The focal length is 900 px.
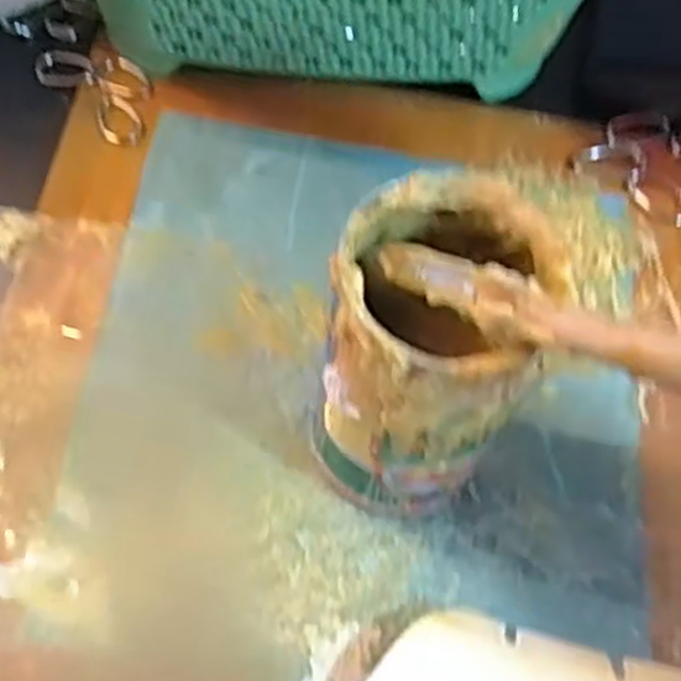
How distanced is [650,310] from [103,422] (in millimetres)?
236

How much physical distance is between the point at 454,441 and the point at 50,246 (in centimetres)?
20.6

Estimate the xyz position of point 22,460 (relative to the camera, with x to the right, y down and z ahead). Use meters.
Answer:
(-0.122, 0.046, 0.338)

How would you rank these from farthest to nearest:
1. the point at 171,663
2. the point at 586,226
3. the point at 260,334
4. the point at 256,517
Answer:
the point at 586,226, the point at 260,334, the point at 256,517, the point at 171,663

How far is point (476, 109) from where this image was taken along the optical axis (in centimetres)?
45.5

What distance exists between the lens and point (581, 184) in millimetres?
431

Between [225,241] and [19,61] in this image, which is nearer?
[225,241]

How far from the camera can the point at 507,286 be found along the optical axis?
237mm

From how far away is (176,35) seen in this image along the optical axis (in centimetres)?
40.9

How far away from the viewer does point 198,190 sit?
40.4 centimetres

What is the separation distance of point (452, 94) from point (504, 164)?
5.3 cm

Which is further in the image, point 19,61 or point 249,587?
point 19,61

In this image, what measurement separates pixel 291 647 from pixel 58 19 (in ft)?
1.073

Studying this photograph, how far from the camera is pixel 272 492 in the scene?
341 millimetres

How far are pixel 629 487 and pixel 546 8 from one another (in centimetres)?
20.8

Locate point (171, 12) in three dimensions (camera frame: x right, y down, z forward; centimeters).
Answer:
(-7.7, -14.7, 39.5)

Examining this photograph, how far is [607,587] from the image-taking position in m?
0.338

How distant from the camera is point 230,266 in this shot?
0.386 m

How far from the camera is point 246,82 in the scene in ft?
1.465

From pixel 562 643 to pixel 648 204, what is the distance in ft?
0.692

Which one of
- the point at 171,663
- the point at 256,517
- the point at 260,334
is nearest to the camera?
the point at 171,663

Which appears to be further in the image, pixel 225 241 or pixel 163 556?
pixel 225 241

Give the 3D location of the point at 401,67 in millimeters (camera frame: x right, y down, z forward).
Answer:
(28, -129, 424)
